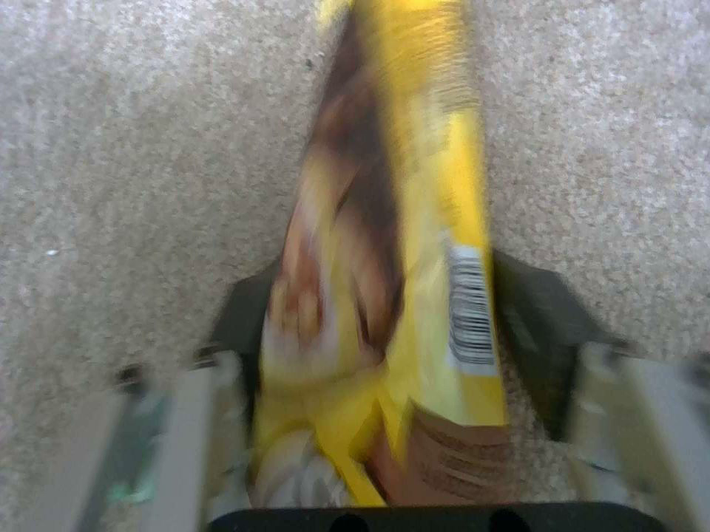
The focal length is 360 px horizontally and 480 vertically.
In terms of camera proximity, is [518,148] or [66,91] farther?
[66,91]

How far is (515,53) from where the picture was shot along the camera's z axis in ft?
0.500

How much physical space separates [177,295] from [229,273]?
24 mm

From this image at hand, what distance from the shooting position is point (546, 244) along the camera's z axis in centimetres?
13.1

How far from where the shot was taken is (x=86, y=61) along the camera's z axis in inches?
8.02

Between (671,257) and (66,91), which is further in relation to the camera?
(66,91)

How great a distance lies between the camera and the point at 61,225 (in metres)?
0.175

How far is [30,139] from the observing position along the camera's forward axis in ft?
0.638

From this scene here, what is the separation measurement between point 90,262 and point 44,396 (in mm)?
47

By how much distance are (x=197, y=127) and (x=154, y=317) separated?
72 mm

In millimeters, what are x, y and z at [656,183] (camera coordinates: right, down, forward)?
(110, -23, 130)

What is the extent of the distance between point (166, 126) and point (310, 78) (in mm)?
76

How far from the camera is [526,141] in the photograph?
5.60 inches

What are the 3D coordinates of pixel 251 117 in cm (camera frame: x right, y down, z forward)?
(-5.1, -5.3, 17.2)

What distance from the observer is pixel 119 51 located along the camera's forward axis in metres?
0.201

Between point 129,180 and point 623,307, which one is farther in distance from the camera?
point 129,180

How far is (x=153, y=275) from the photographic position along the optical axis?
0.160 meters
